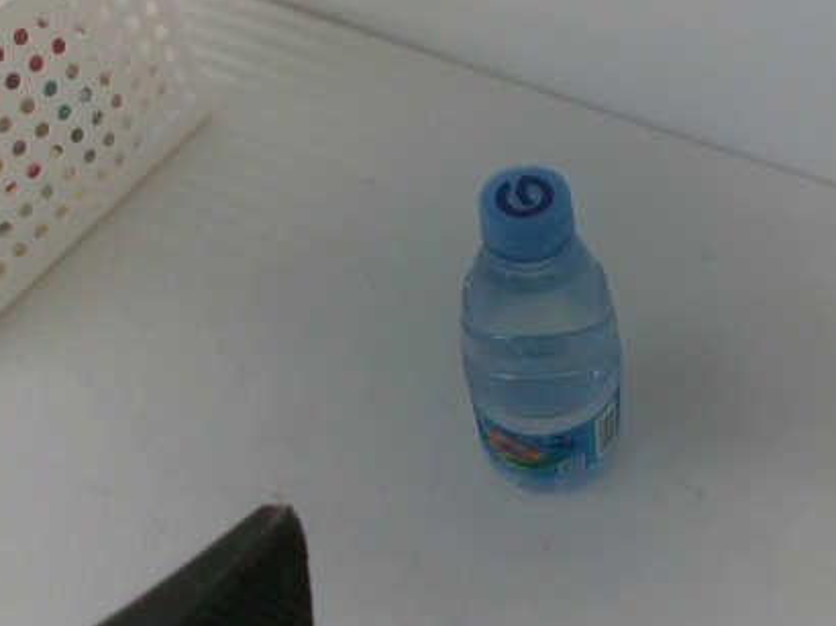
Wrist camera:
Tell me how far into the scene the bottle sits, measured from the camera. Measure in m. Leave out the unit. 0.326
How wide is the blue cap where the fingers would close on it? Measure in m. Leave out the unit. 0.030
